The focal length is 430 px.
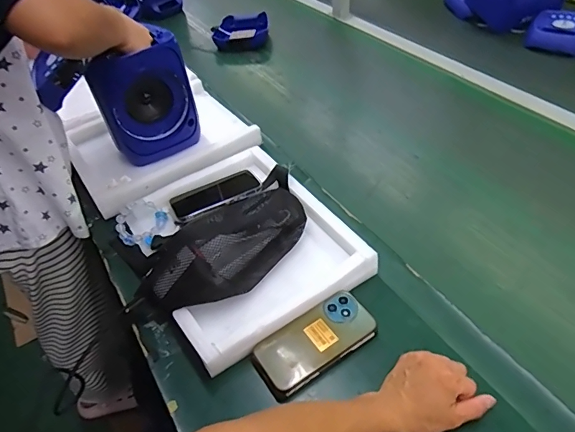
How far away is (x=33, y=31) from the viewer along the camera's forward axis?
53.1 centimetres

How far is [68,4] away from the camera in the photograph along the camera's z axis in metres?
0.541

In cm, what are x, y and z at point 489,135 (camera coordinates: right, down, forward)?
(45.1, -17.9, 96.7)

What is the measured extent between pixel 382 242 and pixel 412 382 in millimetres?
263

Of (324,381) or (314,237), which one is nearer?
(324,381)

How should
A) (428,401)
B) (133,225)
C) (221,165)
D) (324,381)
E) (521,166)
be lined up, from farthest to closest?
(521,166)
(221,165)
(133,225)
(324,381)
(428,401)

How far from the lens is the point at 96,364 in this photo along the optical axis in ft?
3.830

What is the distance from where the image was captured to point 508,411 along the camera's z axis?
516 millimetres

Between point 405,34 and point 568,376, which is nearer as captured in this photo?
point 568,376

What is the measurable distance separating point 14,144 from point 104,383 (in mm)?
788

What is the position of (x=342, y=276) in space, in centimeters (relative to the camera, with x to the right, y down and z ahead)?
(7.8, 8.6, 61.2)

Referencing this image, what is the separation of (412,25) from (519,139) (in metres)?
1.132

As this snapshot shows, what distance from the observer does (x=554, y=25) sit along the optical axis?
115.2 centimetres

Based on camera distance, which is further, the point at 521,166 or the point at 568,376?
the point at 521,166

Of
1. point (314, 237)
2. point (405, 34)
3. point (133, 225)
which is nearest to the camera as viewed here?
point (314, 237)

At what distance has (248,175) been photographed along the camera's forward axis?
32.48 inches

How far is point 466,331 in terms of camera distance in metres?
0.581

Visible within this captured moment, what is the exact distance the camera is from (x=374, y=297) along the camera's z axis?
62.9 cm

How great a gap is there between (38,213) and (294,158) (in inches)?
19.27

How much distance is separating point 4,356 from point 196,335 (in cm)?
125.2

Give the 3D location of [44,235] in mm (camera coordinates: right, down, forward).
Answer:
(-434, 36, 766)

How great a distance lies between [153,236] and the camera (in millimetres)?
718

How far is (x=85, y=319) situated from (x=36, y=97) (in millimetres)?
580
